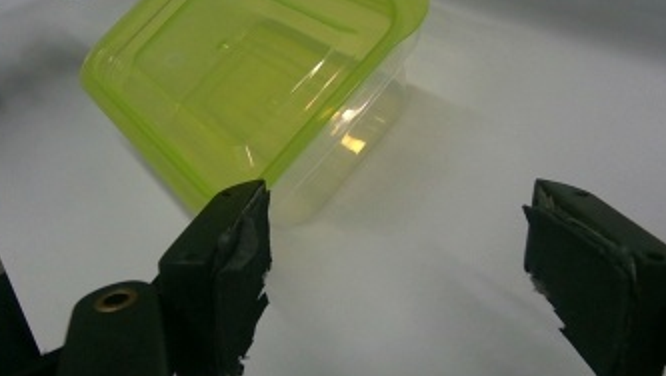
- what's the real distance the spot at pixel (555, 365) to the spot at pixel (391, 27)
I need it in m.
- 0.13 m
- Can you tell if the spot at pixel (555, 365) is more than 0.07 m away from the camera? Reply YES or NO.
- YES
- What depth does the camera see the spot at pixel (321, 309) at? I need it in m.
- 0.17 m
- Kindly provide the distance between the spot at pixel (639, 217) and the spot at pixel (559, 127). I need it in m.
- 0.04 m
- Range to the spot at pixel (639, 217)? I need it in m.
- 0.14 m
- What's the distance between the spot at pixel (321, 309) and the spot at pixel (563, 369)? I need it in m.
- 0.09 m
